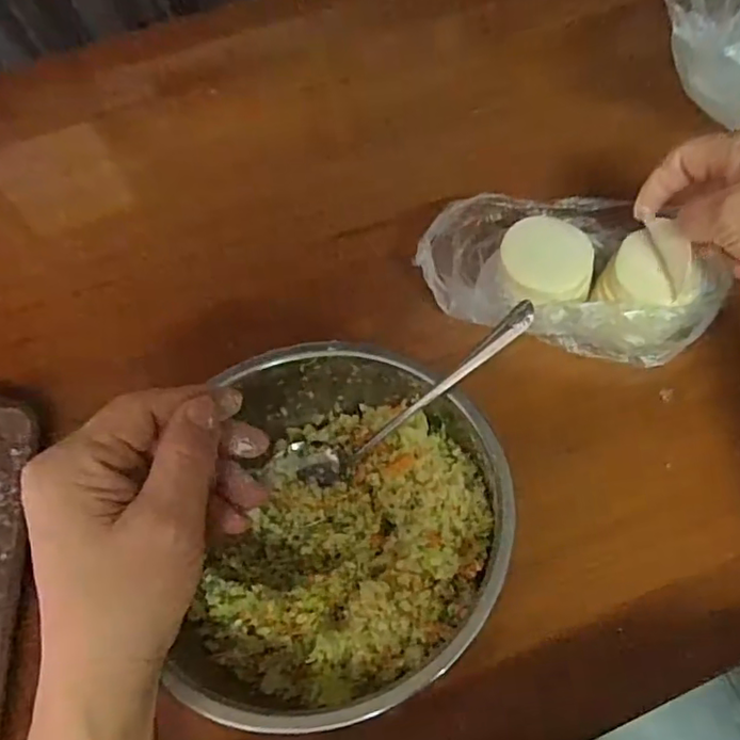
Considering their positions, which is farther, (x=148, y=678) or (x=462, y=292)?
(x=462, y=292)

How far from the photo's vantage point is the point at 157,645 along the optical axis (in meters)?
0.243

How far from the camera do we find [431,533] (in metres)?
0.304

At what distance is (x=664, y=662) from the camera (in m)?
0.315

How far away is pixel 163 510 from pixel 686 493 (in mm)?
291

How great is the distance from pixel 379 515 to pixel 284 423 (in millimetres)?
87

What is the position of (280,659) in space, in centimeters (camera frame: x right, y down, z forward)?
(-4.2, 14.5, 30.3)

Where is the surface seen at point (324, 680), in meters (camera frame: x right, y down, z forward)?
(-0.019, 0.146, 0.281)

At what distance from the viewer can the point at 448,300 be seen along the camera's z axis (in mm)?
440

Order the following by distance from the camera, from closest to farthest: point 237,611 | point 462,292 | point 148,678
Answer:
point 148,678 < point 237,611 < point 462,292

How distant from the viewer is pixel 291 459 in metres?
0.365

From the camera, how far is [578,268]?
40.5 cm

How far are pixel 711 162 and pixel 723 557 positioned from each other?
0.724 feet

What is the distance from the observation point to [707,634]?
12.33 inches

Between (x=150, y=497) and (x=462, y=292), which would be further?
(x=462, y=292)

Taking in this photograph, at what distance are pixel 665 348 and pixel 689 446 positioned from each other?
0.068m

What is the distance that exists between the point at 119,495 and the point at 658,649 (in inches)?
11.25

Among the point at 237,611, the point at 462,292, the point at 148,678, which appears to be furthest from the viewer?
the point at 462,292

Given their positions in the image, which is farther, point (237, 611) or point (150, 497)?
point (237, 611)

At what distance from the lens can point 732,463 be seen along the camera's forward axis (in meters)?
0.350

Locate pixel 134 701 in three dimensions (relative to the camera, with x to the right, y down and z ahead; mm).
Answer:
(-88, 129, 242)

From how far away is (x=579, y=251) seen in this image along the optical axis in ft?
1.335

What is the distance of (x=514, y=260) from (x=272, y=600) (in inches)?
10.07
